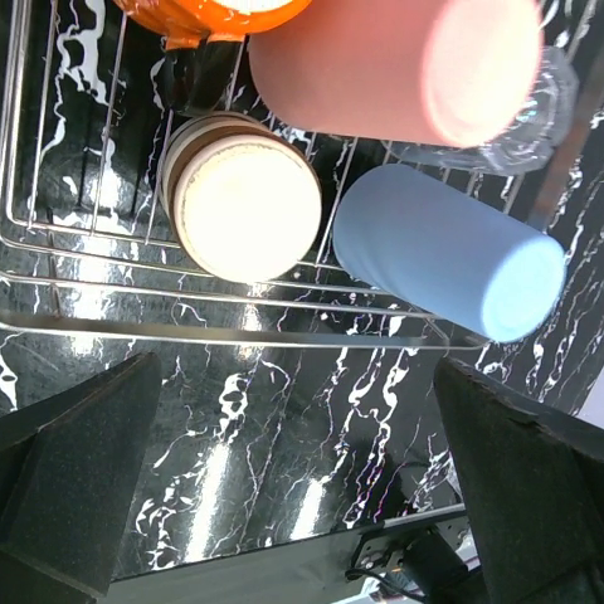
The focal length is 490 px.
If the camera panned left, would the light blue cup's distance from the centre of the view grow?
Yes
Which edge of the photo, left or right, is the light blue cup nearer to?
Right
